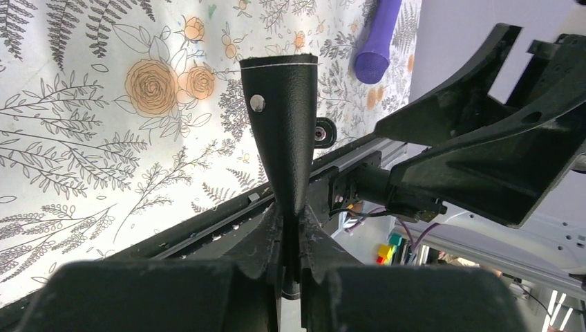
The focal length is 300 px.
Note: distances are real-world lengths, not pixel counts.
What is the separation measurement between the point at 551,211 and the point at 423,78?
39.6cm

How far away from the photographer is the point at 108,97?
0.624ft

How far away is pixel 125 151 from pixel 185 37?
0.313ft

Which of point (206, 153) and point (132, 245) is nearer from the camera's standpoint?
point (132, 245)

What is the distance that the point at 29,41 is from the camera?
0.507 ft

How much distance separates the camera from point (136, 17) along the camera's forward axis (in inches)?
7.60

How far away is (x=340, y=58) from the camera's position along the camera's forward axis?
416 millimetres

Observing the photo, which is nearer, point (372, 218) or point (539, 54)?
point (539, 54)

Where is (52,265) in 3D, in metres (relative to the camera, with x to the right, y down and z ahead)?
(-0.153, 0.061, 0.185)

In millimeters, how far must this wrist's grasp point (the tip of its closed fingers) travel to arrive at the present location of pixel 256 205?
194

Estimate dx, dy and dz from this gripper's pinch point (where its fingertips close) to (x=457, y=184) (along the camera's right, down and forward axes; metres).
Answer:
(0.105, -0.009, 0.037)

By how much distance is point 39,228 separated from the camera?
17.5 centimetres

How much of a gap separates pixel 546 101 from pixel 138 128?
25.0 centimetres

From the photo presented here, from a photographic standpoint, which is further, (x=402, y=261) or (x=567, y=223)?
(x=402, y=261)

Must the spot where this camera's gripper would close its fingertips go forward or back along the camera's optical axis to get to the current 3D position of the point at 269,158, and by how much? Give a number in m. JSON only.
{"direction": "back", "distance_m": 0.033}

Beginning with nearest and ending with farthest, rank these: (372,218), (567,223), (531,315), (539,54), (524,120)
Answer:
1. (524,120)
2. (539,54)
3. (567,223)
4. (372,218)
5. (531,315)

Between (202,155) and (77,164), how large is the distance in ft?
0.313

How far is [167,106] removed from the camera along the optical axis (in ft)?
0.735

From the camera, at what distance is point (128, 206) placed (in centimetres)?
21.6

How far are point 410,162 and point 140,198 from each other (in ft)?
0.637

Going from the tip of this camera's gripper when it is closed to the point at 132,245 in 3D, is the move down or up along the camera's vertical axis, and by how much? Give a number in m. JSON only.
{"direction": "down", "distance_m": 0.040}

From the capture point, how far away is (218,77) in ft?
0.842

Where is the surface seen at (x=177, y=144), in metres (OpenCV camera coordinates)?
(-0.094, -0.020, 0.238)

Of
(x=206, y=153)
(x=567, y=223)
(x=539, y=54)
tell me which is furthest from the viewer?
(x=567, y=223)

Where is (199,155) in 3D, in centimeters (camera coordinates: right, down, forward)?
(-8.3, -1.1, 25.8)

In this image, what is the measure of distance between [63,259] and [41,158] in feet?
0.219

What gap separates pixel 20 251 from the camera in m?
0.171
